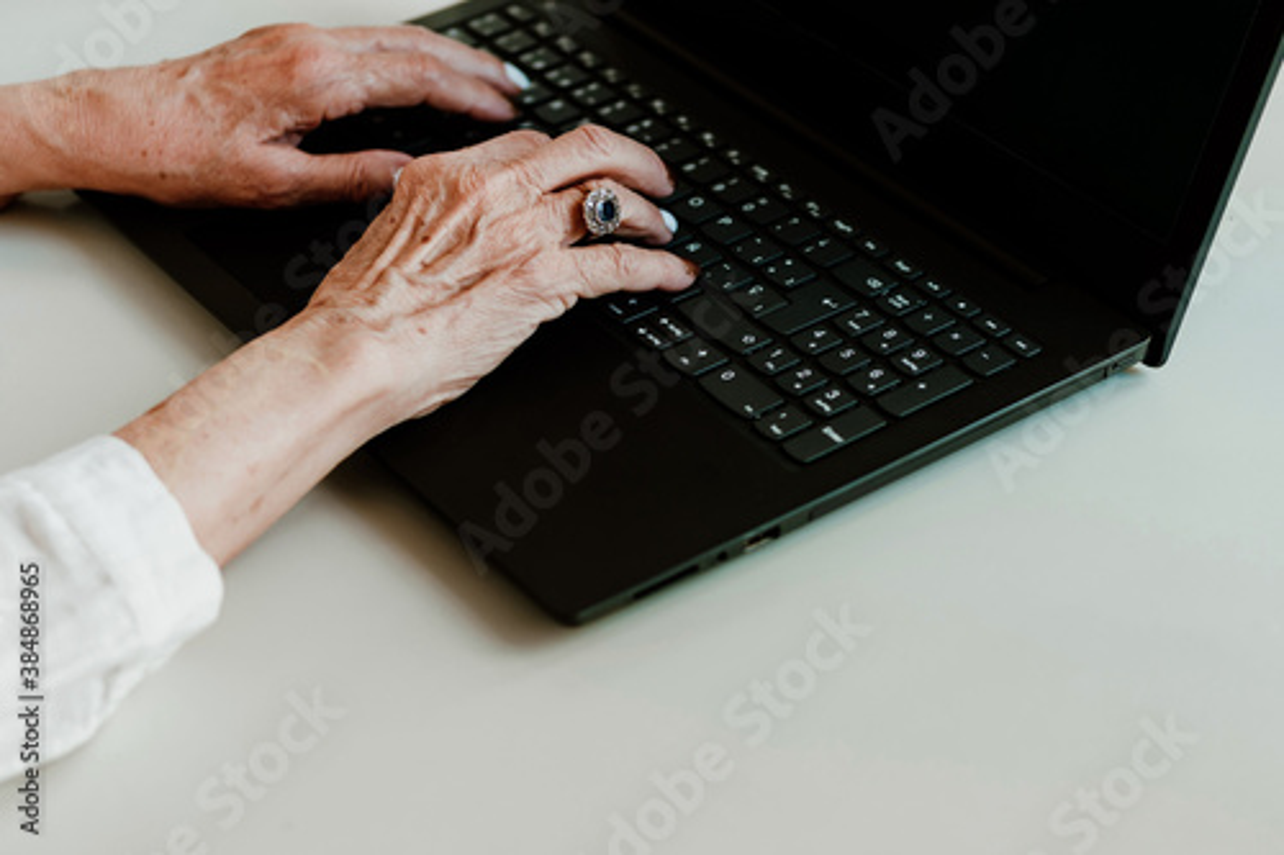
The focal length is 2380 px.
Estimate how far from the lens the laptop key at (833, 435) is.
[A] 0.719 meters [B] 1.100 meters [C] 1.681 meters [D] 0.471 meters
[A] 0.719 meters
At what distance from the camera does the point at (525, 324) appear?
[A] 1.593 meters [B] 0.519 meters [C] 0.754 meters [D] 1.096 meters
[C] 0.754 meters
The point at (175, 458): more than 0.98 meters from the lens or not?
[A] Yes [B] No
[B] No
What depth does the camera see the point at (442, 496) at?
[A] 0.708 meters [B] 2.602 meters [C] 4.989 meters [D] 1.357 meters
[A] 0.708 meters
